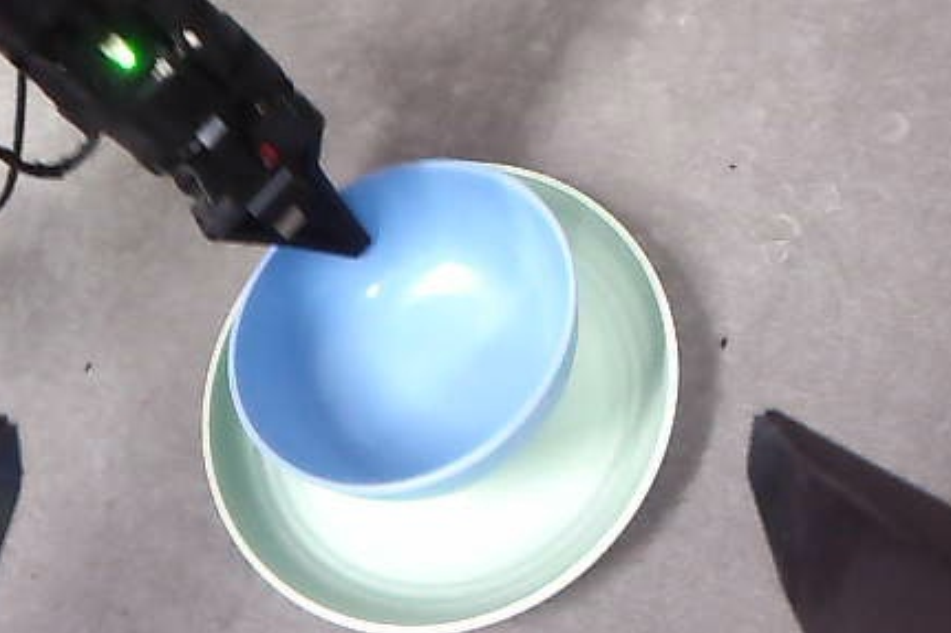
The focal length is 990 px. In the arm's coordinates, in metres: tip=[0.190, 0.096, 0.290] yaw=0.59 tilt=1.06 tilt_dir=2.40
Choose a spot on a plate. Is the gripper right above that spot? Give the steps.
Plate: pixel (618, 406)
Where the gripper would land: below the image
Offset right in the image ≈ -0.009 m
Offset up in the image ≈ 0.121 m
Image right, in the arm's axes = (cos(yaw), sin(yaw)) = (cos(0.59), sin(0.59)) = (0.831, 0.556)
Image up, in the arm's axes = (-sin(yaw), cos(yaw)) = (-0.556, 0.831)
Move = offset right · image right + offset up · image up = -0.009 · (0.831, 0.556) + 0.121 · (-0.556, 0.831) = (-0.075, 0.096) m
Goal = tip + move = (0.190, 0.096) + (-0.075, 0.096) = (0.115, 0.192) m
Length of the move = √((-0.075)² + 0.096²) = 0.122 m
Lined up (within 0.02 m)? 0.122 ≥ 0.02, so no
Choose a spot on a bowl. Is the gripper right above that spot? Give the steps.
Bowl: pixel (411, 323)
Where the gripper would land: below the image
Offset right in the image ≈ -0.084 m
Offset up in the image ≈ 0.159 m
Image right, in the arm's axes = (cos(yaw), sin(yaw)) = (cos(0.59), sin(0.59)) = (0.831, 0.556)
Image up, in the arm's axes = (-sin(yaw), cos(yaw)) = (-0.556, 0.831)
Move = offset right · image right + offset up · image up = -0.084 · (0.831, 0.556) + 0.159 · (-0.556, 0.831) = (-0.158, 0.085) m
Goal = tip + move = (0.190, 0.096) + (-0.158, 0.085) = (0.032, 0.181) m
Length of the move = √((-0.158)² + 0.085²) = 0.179 m
Lined up (within 0.02 m)? 0.179 ≥ 0.02, so no
